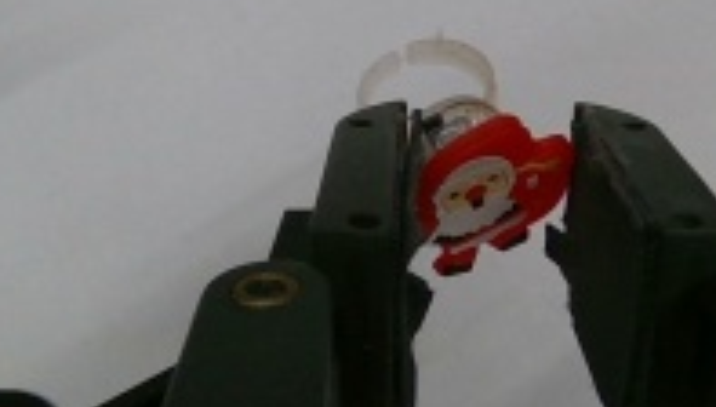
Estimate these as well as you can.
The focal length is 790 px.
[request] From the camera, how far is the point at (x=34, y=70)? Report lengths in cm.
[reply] 19.2
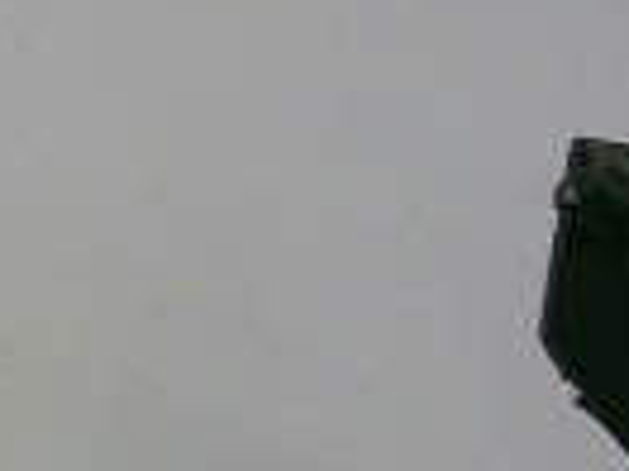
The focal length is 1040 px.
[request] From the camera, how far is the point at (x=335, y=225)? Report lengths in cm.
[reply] 26.9
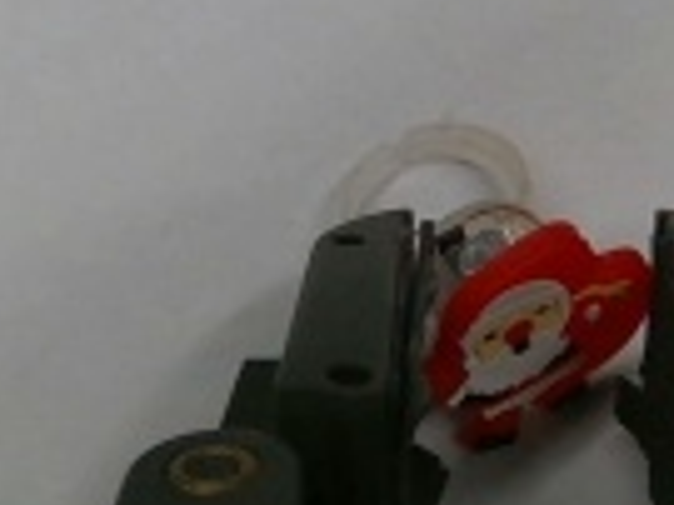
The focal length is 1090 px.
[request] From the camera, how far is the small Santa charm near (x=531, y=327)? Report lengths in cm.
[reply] 8.7
